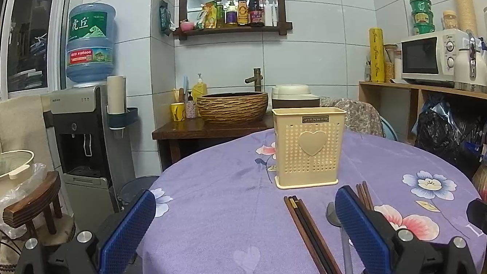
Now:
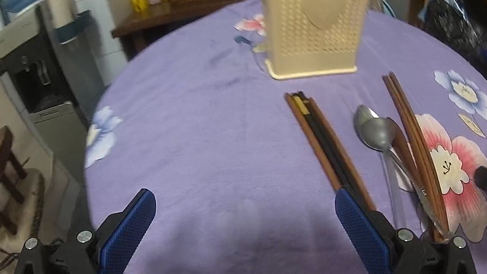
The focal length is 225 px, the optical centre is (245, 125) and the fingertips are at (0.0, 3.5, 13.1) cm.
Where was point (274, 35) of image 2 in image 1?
[280, 160]
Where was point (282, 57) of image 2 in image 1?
[285, 174]
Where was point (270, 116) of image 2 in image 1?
[273, 209]
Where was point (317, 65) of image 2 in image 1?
[308, 180]
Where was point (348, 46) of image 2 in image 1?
[330, 166]
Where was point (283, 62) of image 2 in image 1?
[286, 177]
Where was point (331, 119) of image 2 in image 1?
[311, 211]
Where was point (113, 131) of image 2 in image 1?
[166, 203]
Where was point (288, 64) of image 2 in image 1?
[288, 178]
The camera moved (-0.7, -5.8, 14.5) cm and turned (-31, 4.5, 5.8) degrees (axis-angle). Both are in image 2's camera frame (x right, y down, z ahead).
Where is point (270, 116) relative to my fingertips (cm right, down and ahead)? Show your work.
Match in image 1: (273, 209)
Lens distortion: too large to triangulate
Depth ≈ 24.3 cm
Right of the camera = (x - centre x) × depth / focal length = (270 - 245) × 24.3 / 225 = 2.7 cm
Down from the camera = (y - centre y) × depth / focal length = (116 - 125) × 24.3 / 225 = -1.0 cm
Offset = (right, down, depth) - fingertips = (2.7, -1.0, 24.3) - (0.0, 3.5, 13.1) = (2.7, -4.5, 11.2) cm
Would the fingertips close on that exact spot? no
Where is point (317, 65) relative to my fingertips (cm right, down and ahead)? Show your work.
Match in image 1: (308, 180)
Lens distortion: small
Without the rotation = (308, 180) rotated by (31, -4.5, -5.8) degrees = (289, 49)
Shift in x = 289 - 317 = -28 px
Pixels from centre = 289 - 245 = 44 px
Depth = (focal length × move right - pixels from centre × move ahead) / shift = (225 × (-0.7) - 44 × 14.5) / (-28) = (-157.5 - 638) / (-28) = -795.5 / (-28) = 28.4 cm
Right of the camera ≈ 9.6 cm
Down from the camera ≈ -8.0 cm
Offset = (right, down, depth) - fingertips = (9.6, -8.0, 28.4) - (0.0, 3.5, 13.1) = (9.6, -11.5, 15.3) cm
Would the fingertips close on that exact spot? no
